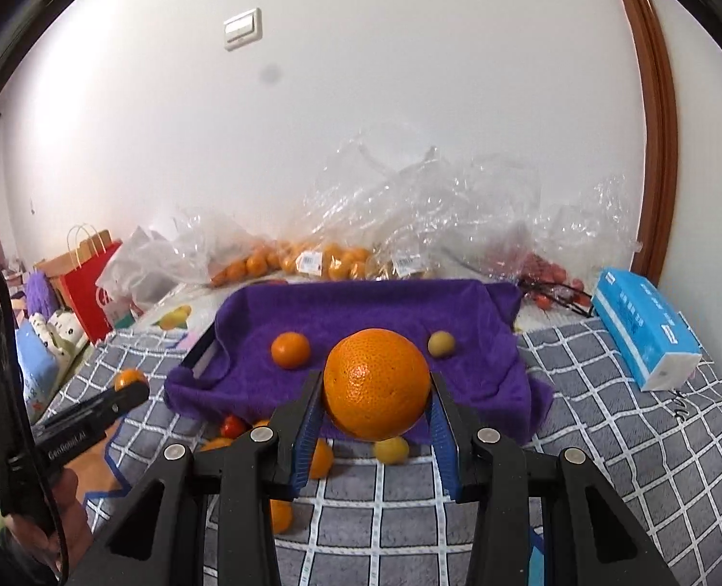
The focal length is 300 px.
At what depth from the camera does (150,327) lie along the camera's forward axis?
40.1 cm

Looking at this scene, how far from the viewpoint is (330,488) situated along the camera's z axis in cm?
18.2

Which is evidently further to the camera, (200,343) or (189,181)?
(189,181)

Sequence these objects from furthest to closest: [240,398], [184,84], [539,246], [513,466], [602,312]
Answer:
[184,84] > [539,246] > [602,312] > [240,398] > [513,466]

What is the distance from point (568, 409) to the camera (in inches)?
7.58

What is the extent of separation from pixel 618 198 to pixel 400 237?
1.209 ft

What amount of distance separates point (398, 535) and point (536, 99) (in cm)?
59.7

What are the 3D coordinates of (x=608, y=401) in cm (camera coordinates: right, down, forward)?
(22.5, 9.7, 18.5)

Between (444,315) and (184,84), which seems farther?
(184,84)

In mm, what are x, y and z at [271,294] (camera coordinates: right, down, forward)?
(-124, 1, 399)

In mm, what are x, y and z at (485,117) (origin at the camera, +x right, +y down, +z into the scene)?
(203, -297, 400)

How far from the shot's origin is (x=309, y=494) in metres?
0.177

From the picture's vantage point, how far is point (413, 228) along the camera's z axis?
1.346ft

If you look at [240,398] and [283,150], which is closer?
[240,398]

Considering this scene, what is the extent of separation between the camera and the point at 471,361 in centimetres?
27.5

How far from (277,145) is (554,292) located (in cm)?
53.1

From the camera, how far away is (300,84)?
0.435 metres

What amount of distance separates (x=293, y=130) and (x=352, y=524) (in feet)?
1.882

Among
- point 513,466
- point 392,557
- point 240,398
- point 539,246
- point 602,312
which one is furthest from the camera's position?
point 539,246

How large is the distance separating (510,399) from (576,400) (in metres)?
0.093

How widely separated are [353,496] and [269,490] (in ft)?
0.491

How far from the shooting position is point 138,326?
1.344 ft

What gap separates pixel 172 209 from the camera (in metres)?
0.616
